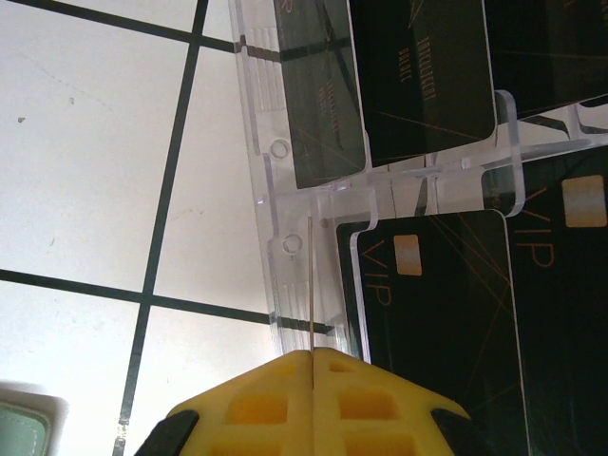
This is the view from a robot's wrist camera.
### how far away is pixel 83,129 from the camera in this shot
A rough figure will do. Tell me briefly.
In this image, the depth of pixel 83,129 is roughly 138 mm.

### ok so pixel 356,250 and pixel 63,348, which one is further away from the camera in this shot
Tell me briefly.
Of pixel 356,250 and pixel 63,348, the one with the larger depth is pixel 63,348.

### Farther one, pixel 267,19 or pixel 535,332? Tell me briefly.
Checking pixel 267,19 against pixel 535,332, the farther from the camera turns out to be pixel 267,19.

